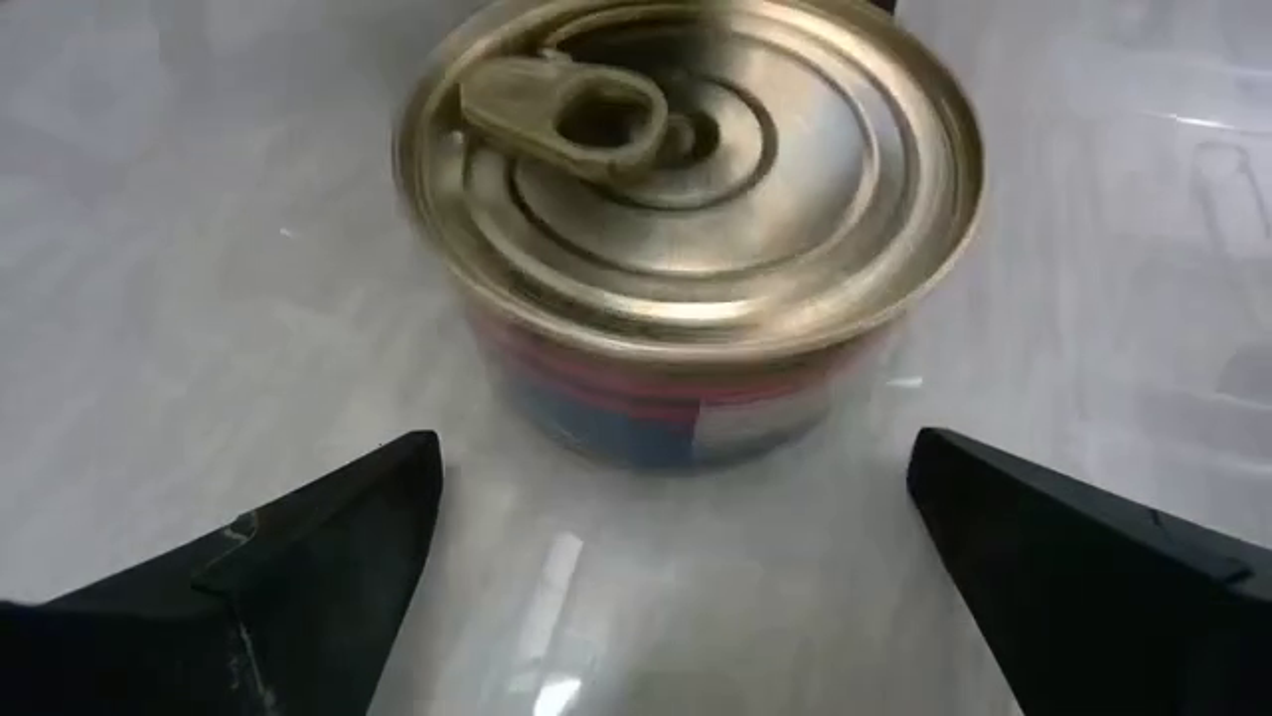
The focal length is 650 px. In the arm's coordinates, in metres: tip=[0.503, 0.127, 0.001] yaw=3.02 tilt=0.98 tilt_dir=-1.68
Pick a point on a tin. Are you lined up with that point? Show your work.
Tin: pixel (684, 219)
Going straight down, the gripper lands at: (699, 469)
Gap right in the image ≈ -0.003 m
Gap up in the image ≈ 0.017 m
Image right, in the arm's axes = (cos(yaw), sin(yaw)) = (cos(3.02), sin(3.02)) = (-0.993, 0.121)
Image up, in the arm's axes = (-sin(yaw), cos(yaw)) = (-0.121, -0.993)
Move = gap right × image right + gap up × image up = -0.003 × (-0.993, 0.121) + 0.017 × (-0.121, -0.993) = (0.001, -0.017) m
New position = tip + move = (0.503, 0.127) + (0.001, -0.017) = (0.504, 0.110) m
Distance to move = √(0.001² + (-0.017)²) = 0.017 m
Lined up (within 0.02 m)? 0.017 < 0.02, so yes
